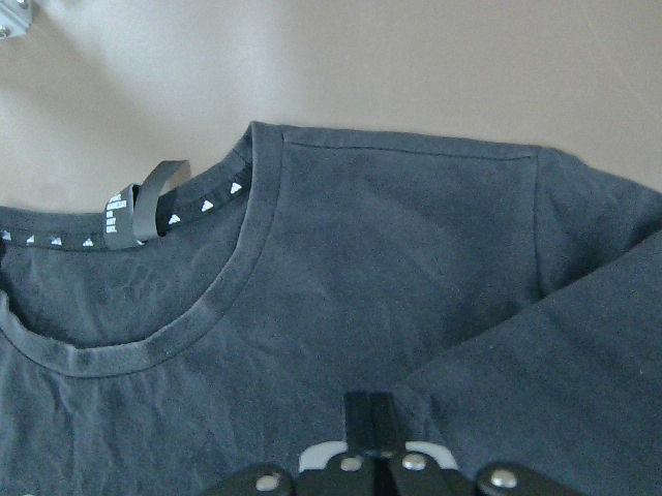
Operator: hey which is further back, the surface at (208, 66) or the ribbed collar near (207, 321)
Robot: surface at (208, 66)
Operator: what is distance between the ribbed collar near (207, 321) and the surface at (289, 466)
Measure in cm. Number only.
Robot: 7.7
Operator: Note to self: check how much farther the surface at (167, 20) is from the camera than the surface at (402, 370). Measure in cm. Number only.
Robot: 8.6
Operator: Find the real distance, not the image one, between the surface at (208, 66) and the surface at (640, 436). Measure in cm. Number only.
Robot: 27.8
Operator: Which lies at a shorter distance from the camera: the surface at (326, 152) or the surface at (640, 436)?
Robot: surface at (640, 436)
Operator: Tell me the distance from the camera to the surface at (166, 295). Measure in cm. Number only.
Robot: 24.6
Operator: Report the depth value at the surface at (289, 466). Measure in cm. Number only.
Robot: 21.4
